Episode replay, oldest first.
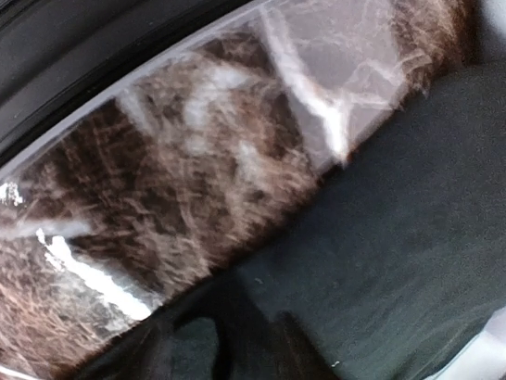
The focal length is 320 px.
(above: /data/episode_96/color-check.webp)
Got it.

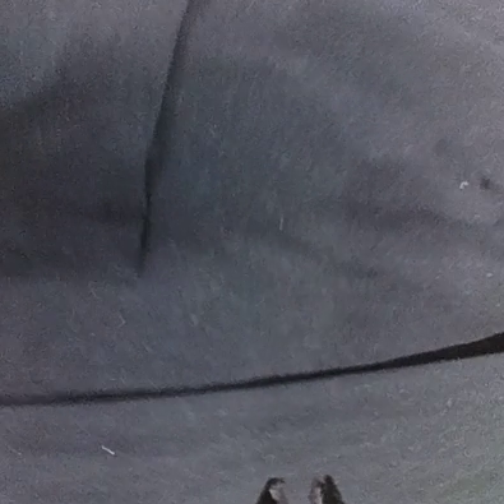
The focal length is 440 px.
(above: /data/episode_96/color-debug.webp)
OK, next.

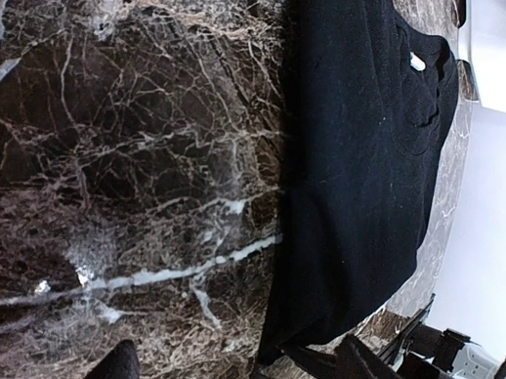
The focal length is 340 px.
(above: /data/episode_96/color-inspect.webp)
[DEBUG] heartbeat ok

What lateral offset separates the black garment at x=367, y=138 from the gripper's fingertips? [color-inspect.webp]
The arm's lateral step to align the jaws with the black garment at x=367, y=138 is 77 millimeters to the right.

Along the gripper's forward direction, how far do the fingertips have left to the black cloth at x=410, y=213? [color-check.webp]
The along-axis distance from the fingertips to the black cloth at x=410, y=213 works out to 45 millimeters.

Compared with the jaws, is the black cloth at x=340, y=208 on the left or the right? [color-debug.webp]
With respect to the fingers, the black cloth at x=340, y=208 is located on the right.

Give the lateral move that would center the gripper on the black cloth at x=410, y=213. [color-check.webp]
The side-to-side move that centers the gripper on the black cloth at x=410, y=213 is 88 millimeters to the right.

